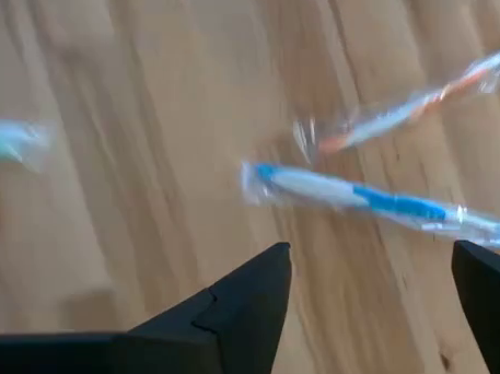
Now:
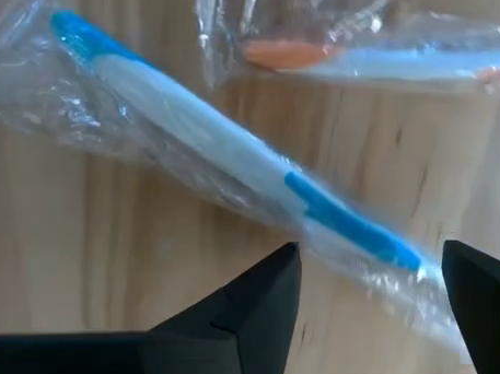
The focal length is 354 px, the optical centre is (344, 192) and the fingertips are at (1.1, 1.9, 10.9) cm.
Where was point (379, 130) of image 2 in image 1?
[387, 158]
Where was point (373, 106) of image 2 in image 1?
[379, 148]
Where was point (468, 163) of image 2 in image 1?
[442, 152]
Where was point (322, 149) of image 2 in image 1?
[365, 174]
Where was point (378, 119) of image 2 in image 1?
[383, 152]
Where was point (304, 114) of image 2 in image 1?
[350, 162]
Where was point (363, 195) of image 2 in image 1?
[395, 186]
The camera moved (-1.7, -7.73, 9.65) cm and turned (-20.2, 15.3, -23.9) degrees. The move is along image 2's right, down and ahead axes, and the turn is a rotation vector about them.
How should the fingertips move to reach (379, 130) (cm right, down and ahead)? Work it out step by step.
Match in image 1: (387, 158)
Lens distortion: small
Corrected for the turn = (387, 158) rotated by (20.2, -15.3, 23.9) degrees = (332, 28)
Parallax in y = 28 − 130 = -102 px
Pixels from centre = 28 − 192 = -164 px
Depth = (focal length × move down − pixels from centre × move ahead) / parallax = (354 × (-7.73) − (-164) × 9.65) / (-102) = (-2736.42 − (-1582.6)) / (-102) = -1153.82 / (-102) = 11.3 cm
Right of the camera = (x − centre x) × depth / focal length = (379 − 344) × 11.3 / 354 = 1.1 cm
Down from the camera = (y − centre y) × depth / focal length = (130 − 192) × 11.3 / 354 = -2.0 cm
Offset = (right, down, depth) − fingertips = (1.1, -2.0, 11.3) − (1.1, 1.9, 10.9) = (0.0, -3.9, 0.4) cm
Between the fingers? no
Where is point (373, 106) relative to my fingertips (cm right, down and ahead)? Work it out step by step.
Match in image 1: (379, 148)
Lens distortion: small
Corrected for the turn = (379, 148) rotated by (20.2, -15.3, 23.9) degrees = (329, 13)
Parallax in y = 13 − 106 = -93 px
Pixels from centre = 13 − 192 = -179 px
Depth = (focal length × move down − pixels from centre × move ahead) / parallax = (354 × (-7.73) − (-179) × 9.65) / (-93) = (-2736.42 − (-1727.35)) / (-93) = -1009.07 / (-93) = 10.9 cm
Right of the camera = (x − centre x) × depth / focal length = (373 − 344) × 10.9 / 354 = 0.9 cm
Down from the camera = (y − centre y) × depth / focal length = (106 − 192) × 10.9 / 354 = -2.6 cm
Offset = (right, down, depth) − fingertips = (0.9, -2.6, 10.9) − (1.1, 1.9, 10.9) = (-0.2, -4.5, 0.0) cm
Between the fingers? no
